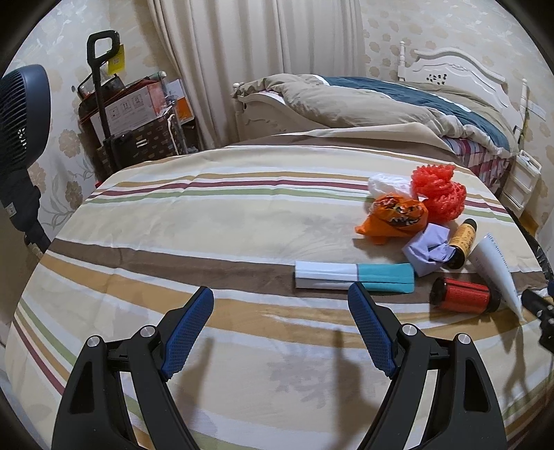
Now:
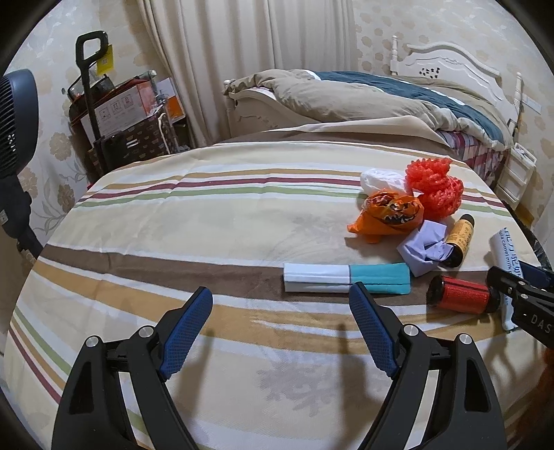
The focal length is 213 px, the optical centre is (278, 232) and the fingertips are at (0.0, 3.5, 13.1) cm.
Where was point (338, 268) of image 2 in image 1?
[346, 266]
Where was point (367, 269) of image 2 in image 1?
[374, 268]
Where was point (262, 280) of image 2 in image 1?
[274, 277]
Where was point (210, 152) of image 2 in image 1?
[221, 154]
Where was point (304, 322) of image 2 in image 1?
[314, 316]
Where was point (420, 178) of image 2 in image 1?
[424, 183]
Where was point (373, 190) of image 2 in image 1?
[380, 194]
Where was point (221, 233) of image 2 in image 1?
[233, 232]
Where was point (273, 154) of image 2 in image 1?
[284, 158]
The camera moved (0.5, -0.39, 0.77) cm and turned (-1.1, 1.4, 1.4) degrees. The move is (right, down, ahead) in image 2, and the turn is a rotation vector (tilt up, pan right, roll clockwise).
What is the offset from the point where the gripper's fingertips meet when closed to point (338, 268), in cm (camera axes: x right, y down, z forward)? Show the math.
Same point in image 1: (346, 266)
Lens distortion: small
Without the rotation = (346, 266) rotated by (1.1, -1.4, -1.4) degrees = (341, 260)
Disparity in y = 260 - 268 = -8 px, too small to triangulate
Estimated depth ≈ 13.9 cm
Right of the camera ≈ 4.1 cm
Down from the camera ≈ 2.4 cm
Offset = (right, down, depth) - fingertips = (4.1, 2.4, 13.9) - (0.0, 3.5, 13.1) = (4.1, -1.1, 0.8) cm
Between the fingers? maybe
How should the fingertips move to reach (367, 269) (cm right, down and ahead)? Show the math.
Same point in image 1: (374, 268)
Lens distortion: small
Without the rotation = (374, 268) rotated by (1.1, -1.4, -1.4) degrees = (368, 261)
Disparity in y = 261 - 269 = -8 px, too small to triangulate
Estimated depth ≈ 13.7 cm
Right of the camera ≈ 6.2 cm
Down from the camera ≈ 2.6 cm
Offset = (right, down, depth) - fingertips = (6.2, 2.6, 13.7) - (0.0, 3.5, 13.1) = (6.2, -0.9, 0.6) cm
Between the fingers? no
